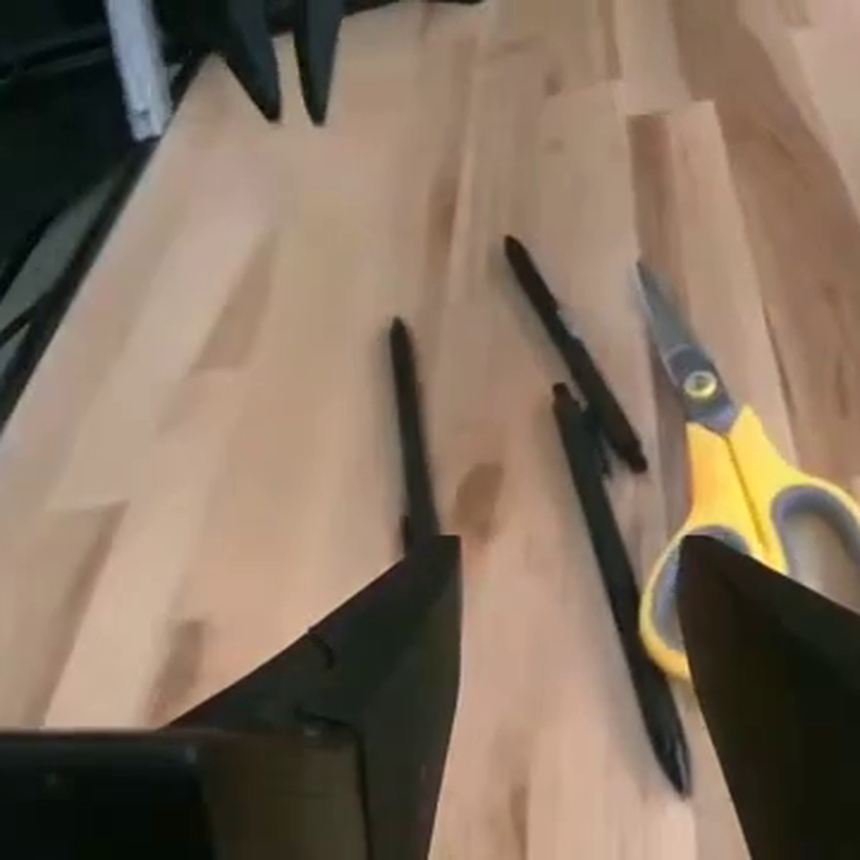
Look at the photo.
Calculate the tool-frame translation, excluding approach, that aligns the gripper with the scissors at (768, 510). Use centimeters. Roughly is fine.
It's 7 cm right and 5 cm down in the gripper's frame.
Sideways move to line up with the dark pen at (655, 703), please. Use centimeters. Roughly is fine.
Estimate: 3 cm right.
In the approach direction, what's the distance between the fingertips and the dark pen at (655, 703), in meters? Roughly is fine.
0.07 m or so.
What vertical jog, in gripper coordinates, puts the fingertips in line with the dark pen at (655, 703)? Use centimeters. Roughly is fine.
The up/down move of the end effector in its own frame that lines it up with the dark pen at (655, 703) is 9 cm down.
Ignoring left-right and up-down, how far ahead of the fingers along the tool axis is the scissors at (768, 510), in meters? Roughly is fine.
0.11 m or so.
